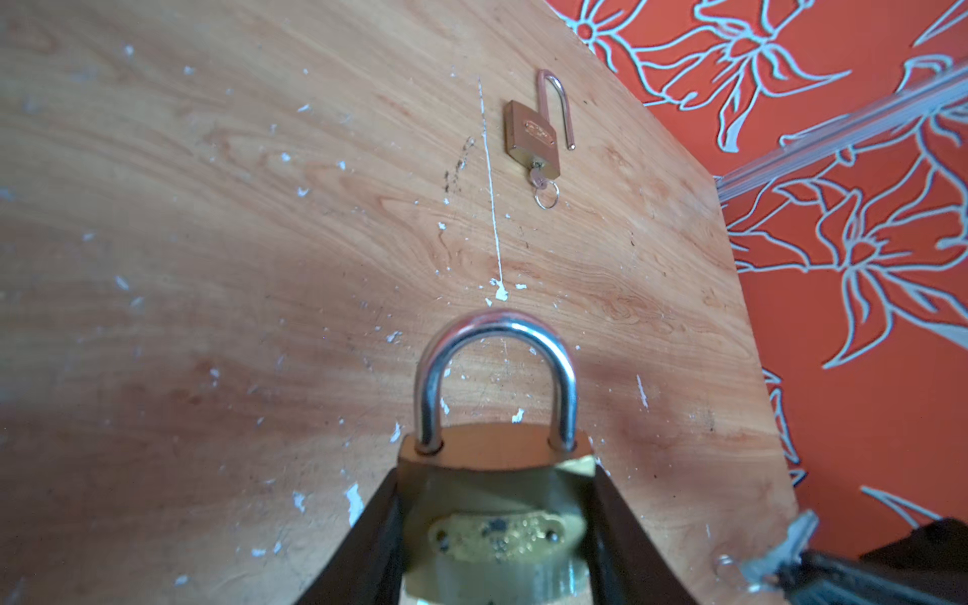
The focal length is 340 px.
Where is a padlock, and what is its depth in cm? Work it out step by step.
Location: (492, 482)
Edges: (398, 457), (594, 457)
Apparent size = 594 - 398 = 196 px
True size ≈ 4.7 cm
Depth = focal length · true size / apparent size = 340 · 4.7 / 196 = 8.2 cm
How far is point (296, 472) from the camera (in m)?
0.139
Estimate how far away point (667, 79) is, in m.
0.522
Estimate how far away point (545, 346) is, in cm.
7.7
